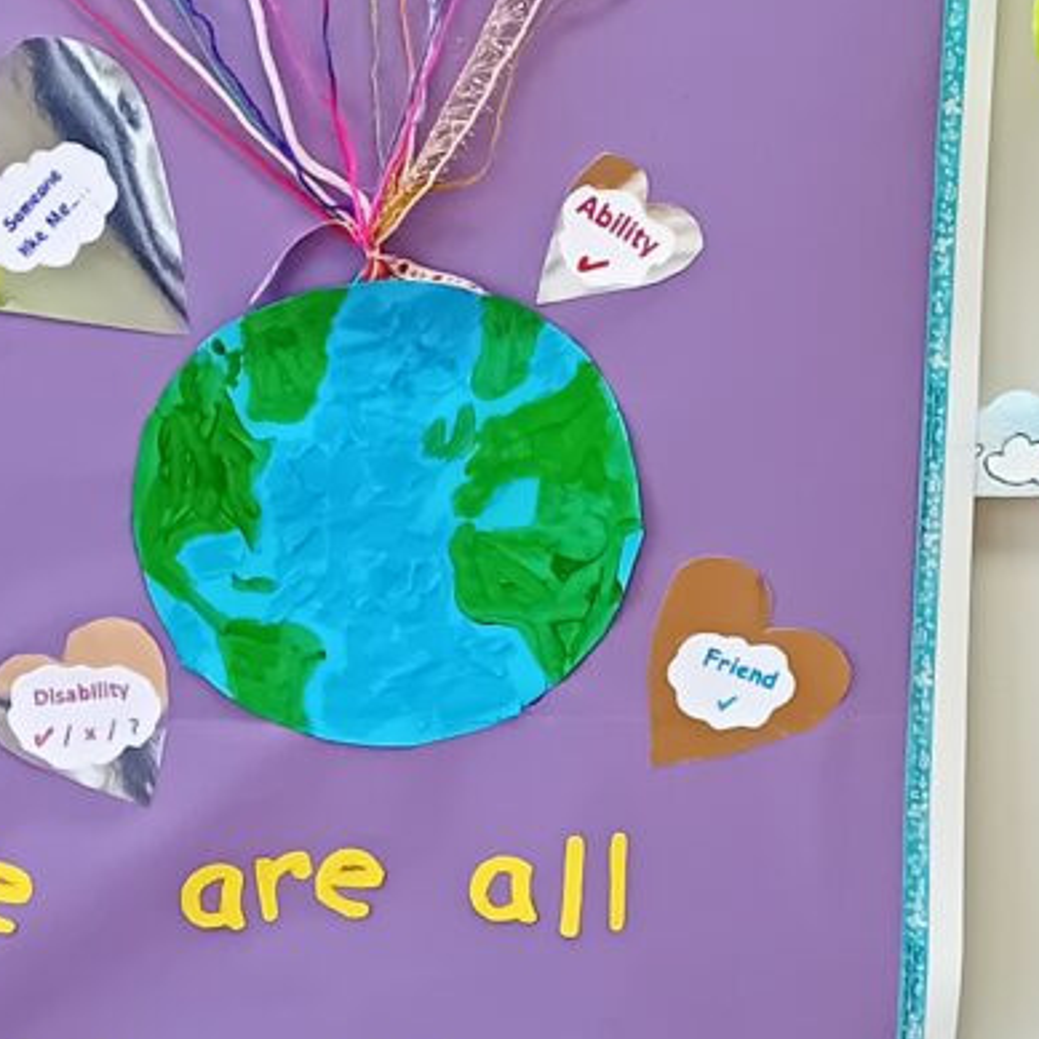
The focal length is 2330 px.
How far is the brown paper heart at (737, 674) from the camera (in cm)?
119.5
